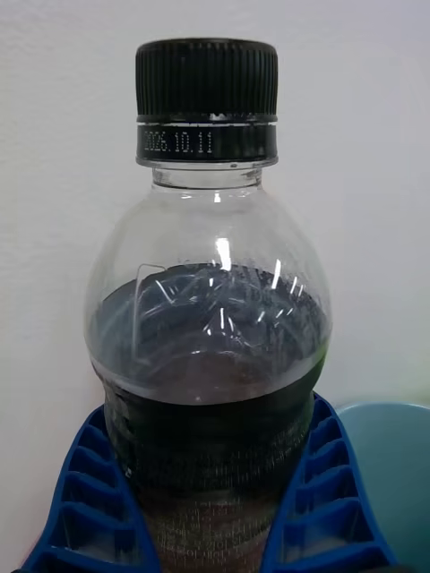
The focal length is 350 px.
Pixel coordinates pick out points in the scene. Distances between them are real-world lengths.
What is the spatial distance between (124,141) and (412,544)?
396 mm

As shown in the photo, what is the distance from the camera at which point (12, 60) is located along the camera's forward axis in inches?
6.18

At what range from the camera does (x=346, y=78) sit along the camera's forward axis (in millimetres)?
196

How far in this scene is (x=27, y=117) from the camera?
0.542 feet

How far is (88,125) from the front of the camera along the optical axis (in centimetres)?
17.2

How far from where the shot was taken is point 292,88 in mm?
191

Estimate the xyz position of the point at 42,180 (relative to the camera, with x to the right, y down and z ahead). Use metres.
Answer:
(-0.086, -0.054, 0.175)

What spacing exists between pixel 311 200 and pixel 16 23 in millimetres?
171

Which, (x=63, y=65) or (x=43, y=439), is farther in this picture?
(x=43, y=439)

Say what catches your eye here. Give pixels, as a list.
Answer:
- small clear plastic bottle (208, 322)

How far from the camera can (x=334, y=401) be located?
0.290 meters

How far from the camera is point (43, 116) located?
167 mm

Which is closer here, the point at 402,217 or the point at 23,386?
the point at 23,386

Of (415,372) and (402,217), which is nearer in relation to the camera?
(402,217)

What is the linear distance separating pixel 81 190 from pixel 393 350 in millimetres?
258

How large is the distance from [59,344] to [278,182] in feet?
0.525

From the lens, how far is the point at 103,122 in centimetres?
17.4

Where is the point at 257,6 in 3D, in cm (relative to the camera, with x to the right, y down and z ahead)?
(2.2, -14.1, 17.4)
